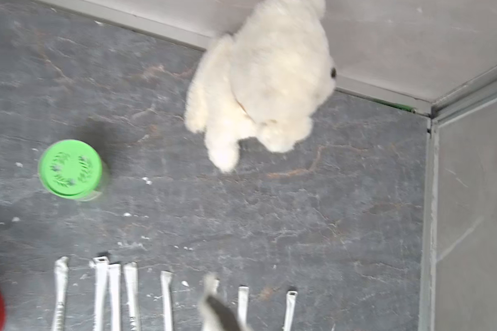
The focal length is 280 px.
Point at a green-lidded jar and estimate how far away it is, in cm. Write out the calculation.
Position in the image: (73, 172)
Edge pixels: (68, 198), (78, 140)
Span in the image = √((78 − 68)² + (198 − 140)²) = 59 px
Physical span ≈ 6.8 cm
Depth = focal length × physical span ÷ span in the image = 280 × 6.8 ÷ 59 = 32.3 cm
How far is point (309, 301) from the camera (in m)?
0.433
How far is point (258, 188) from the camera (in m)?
0.442
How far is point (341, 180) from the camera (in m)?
0.477
